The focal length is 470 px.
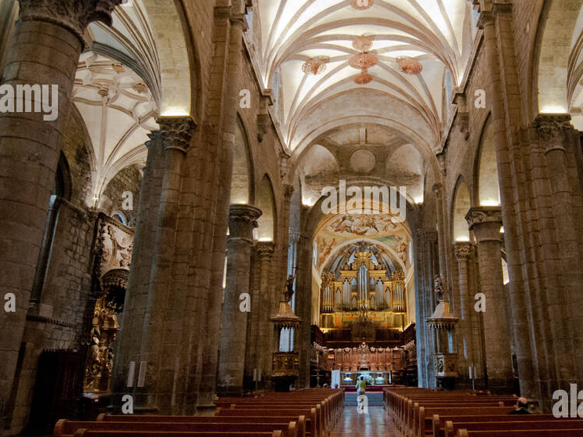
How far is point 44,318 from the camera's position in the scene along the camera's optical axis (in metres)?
15.7

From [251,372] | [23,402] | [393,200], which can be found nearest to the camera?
[23,402]

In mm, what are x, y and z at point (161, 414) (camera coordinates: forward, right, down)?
(8367, -2164, 3387)

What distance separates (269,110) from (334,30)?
4243 millimetres

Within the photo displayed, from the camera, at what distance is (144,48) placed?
13460 mm

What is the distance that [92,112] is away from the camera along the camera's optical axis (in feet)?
59.6

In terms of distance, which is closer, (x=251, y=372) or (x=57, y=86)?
(x=57, y=86)

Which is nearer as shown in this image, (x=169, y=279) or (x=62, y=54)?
(x=62, y=54)

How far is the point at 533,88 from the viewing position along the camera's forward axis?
30.8 feet

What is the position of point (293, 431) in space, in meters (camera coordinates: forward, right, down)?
(5.08, 0.05, 2.33)

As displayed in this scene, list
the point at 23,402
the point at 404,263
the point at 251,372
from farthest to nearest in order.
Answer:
1. the point at 404,263
2. the point at 251,372
3. the point at 23,402

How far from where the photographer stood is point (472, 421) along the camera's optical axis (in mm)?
4990

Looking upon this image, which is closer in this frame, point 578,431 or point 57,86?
point 578,431

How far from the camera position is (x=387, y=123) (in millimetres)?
23532

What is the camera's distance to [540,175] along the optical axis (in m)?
8.96

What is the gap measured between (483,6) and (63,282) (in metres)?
15.2

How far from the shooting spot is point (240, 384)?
15.1 meters

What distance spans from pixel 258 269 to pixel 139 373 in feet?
36.9

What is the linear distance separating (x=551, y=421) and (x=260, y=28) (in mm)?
15346

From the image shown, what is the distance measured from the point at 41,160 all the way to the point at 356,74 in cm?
1829

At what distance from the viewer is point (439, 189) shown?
2043cm

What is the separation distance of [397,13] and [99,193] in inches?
506

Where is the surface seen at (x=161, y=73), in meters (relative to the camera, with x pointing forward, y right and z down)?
(10.77, -2.66, -3.09)
